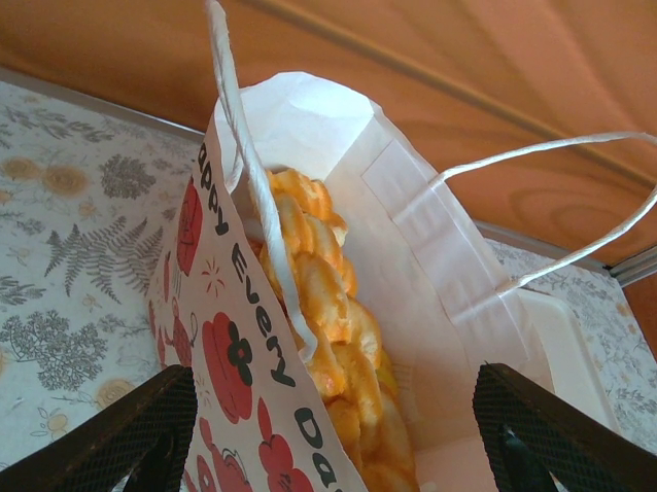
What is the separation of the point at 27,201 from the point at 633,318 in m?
0.975

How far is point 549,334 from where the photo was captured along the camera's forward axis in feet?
2.054

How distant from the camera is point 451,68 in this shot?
493 mm

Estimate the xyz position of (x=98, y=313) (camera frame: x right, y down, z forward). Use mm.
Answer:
(-211, 62, 366)

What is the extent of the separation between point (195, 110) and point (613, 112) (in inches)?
22.50

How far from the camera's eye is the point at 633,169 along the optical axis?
0.635m

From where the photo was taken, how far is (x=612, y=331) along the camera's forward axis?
0.710 meters

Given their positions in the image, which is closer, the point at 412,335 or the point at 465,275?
the point at 465,275

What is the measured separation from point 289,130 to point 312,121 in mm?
16

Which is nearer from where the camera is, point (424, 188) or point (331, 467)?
point (331, 467)

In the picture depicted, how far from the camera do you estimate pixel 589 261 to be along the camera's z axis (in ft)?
2.720

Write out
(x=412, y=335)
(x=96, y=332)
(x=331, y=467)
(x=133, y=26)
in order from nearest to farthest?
(x=331, y=467), (x=412, y=335), (x=96, y=332), (x=133, y=26)

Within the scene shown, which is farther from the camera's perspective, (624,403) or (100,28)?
(624,403)

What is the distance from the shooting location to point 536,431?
0.070 m

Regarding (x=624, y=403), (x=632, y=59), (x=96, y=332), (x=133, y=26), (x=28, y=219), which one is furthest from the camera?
(x=624, y=403)

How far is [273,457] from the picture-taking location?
0.581 ft

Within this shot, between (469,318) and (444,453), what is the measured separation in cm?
8.1

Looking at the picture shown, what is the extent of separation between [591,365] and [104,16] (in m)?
0.818

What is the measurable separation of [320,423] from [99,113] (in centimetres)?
48.7

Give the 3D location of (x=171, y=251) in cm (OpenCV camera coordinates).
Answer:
(-10.8, 0.4, 27.5)

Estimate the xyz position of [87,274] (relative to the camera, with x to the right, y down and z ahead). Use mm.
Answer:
(-229, 27, 379)

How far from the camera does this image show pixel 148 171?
467 mm

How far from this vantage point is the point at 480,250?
23.5 centimetres
